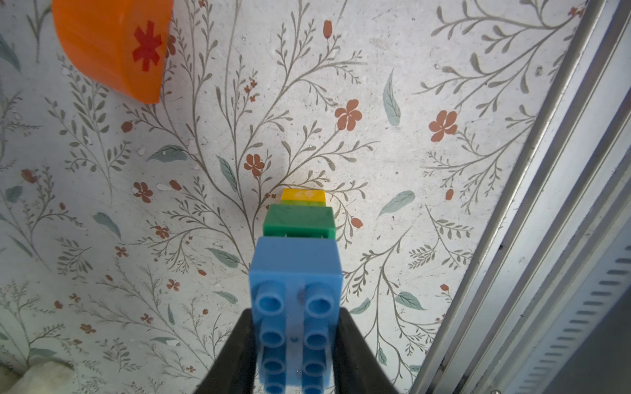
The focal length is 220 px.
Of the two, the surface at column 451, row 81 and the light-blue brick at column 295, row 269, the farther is the surface at column 451, row 81.
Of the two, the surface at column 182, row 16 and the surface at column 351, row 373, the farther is the surface at column 182, row 16.
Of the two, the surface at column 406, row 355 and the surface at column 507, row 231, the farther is the surface at column 406, row 355.
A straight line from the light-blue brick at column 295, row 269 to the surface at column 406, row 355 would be 24 cm long.
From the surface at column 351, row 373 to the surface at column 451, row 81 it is 15 cm.
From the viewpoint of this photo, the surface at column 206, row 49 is 13 cm away.
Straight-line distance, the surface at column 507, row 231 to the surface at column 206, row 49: 25 cm.
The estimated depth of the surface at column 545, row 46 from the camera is 12 cm.
